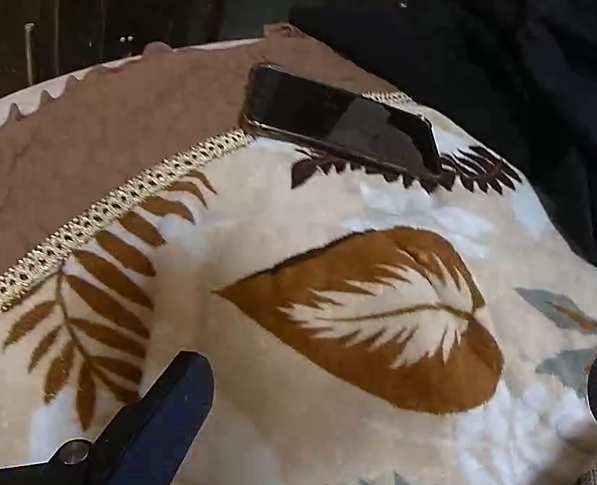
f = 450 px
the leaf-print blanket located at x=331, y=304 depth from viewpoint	23.4 cm
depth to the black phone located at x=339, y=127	32.7 cm
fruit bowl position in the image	not visible
